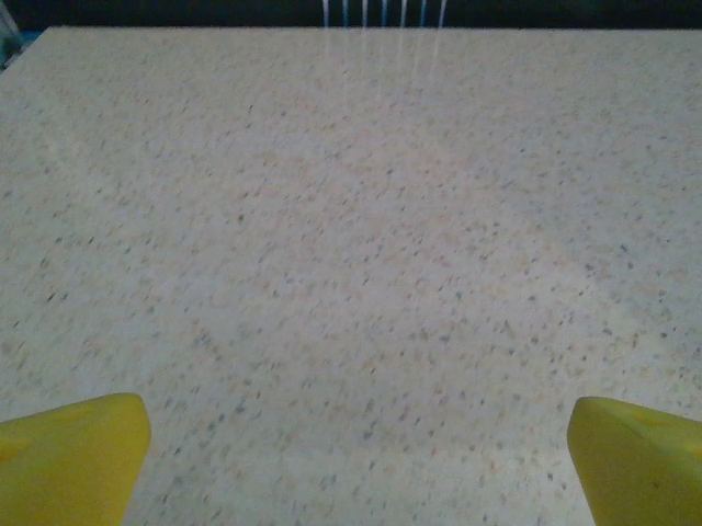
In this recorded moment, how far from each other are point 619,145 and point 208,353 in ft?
0.949

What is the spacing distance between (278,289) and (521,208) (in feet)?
0.484

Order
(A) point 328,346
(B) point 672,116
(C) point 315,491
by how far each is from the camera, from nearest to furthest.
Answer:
(C) point 315,491, (A) point 328,346, (B) point 672,116

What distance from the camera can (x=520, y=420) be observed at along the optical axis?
0.173 m

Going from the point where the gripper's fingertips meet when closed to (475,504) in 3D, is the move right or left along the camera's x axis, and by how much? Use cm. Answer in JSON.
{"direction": "right", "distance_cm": 4.4}

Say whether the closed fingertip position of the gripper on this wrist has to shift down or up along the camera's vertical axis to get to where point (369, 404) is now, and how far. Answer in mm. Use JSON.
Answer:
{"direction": "down", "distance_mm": 25}

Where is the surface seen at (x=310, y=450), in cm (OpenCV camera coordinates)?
(-1.6, 7.4, 16.6)

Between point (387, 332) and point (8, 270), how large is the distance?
0.655ft

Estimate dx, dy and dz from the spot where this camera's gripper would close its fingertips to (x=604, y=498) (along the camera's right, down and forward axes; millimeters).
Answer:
(48, 11, -11)

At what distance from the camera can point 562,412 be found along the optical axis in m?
0.175

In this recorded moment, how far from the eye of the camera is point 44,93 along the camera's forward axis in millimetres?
326

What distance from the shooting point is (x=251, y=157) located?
0.911 ft

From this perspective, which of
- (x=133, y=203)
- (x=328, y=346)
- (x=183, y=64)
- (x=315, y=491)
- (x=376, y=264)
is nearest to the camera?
(x=315, y=491)

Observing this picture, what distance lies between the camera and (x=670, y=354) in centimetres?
19.1

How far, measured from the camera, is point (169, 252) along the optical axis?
22.8 cm

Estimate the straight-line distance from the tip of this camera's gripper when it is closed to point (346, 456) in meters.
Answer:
0.083

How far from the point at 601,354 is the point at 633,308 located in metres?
0.035

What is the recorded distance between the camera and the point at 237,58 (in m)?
0.359

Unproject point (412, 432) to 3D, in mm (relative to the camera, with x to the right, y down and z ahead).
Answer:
(25, 68, 171)

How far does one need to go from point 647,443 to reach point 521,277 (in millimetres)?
154

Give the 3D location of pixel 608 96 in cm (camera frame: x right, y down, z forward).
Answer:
(19.7, -12.7, 32.4)

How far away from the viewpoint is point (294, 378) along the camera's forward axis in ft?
0.606

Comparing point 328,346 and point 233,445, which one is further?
point 328,346

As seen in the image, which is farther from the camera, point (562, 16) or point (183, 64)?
point (562, 16)

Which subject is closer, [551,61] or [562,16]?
[551,61]

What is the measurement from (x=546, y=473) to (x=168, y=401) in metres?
0.154

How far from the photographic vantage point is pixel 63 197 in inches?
10.01
